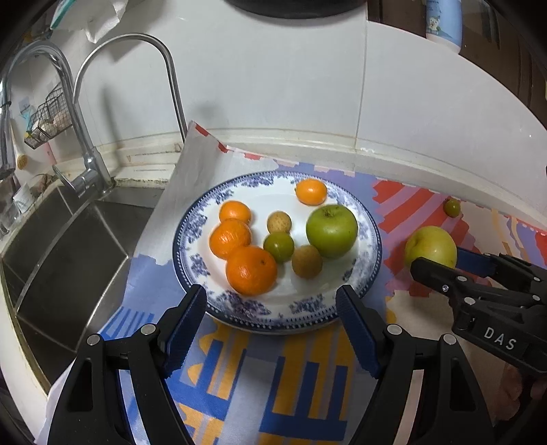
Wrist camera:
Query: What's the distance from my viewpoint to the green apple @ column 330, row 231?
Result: 171 millimeters
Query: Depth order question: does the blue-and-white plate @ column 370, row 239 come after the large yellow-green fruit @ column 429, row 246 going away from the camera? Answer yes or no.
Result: Yes
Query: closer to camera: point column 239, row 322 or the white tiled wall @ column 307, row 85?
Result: Point column 239, row 322
